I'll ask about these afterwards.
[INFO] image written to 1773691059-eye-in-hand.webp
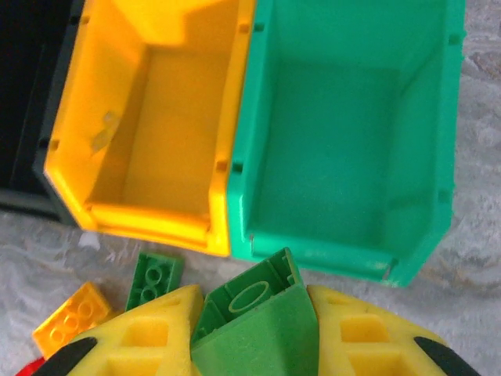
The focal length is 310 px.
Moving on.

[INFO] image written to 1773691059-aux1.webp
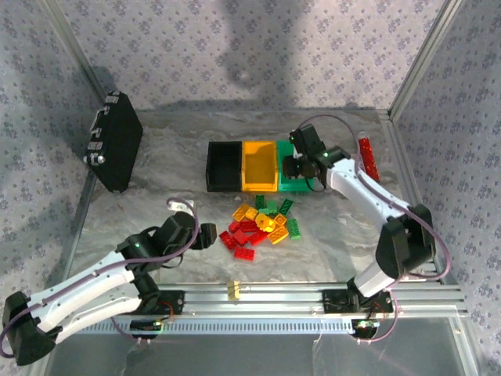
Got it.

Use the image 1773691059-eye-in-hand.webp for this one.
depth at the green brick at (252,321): 6.2cm
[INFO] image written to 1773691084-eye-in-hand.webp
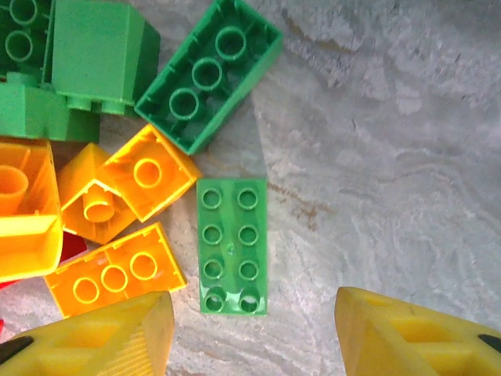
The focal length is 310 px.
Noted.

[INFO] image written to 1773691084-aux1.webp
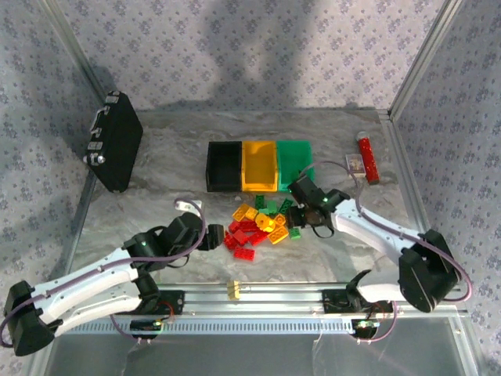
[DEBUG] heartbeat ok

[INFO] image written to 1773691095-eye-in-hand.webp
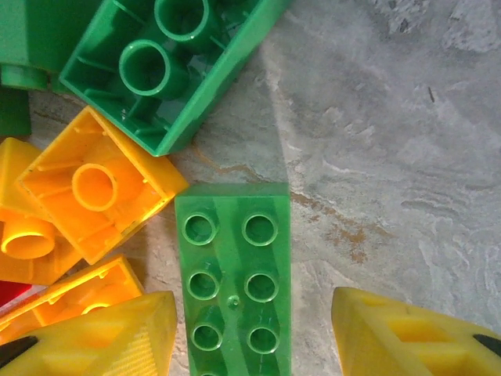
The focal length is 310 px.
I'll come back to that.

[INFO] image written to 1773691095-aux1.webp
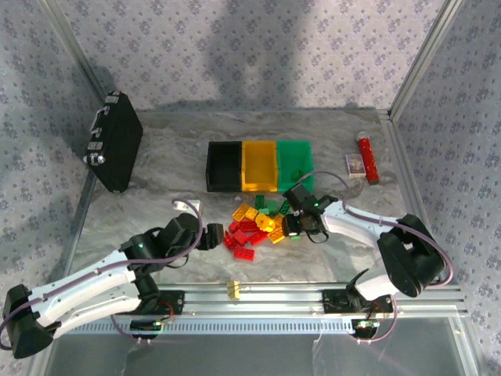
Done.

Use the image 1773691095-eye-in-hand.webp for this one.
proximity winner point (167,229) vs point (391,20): Point (391,20)
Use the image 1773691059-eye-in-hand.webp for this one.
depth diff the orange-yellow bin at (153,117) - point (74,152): 6.5cm
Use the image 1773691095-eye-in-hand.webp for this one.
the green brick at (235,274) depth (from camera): 8.3cm
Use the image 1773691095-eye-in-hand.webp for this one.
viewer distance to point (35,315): 9.7cm
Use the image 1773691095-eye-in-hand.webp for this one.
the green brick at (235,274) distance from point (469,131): 8.0cm
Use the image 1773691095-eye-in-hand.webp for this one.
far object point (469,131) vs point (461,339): Point (469,131)
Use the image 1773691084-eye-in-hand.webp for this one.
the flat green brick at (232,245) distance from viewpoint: 13.7cm
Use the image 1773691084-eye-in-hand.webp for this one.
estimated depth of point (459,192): 14.5cm
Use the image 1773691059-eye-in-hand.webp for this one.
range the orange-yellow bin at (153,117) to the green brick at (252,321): 24.6cm
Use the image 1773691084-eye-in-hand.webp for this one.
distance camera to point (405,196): 14.8cm
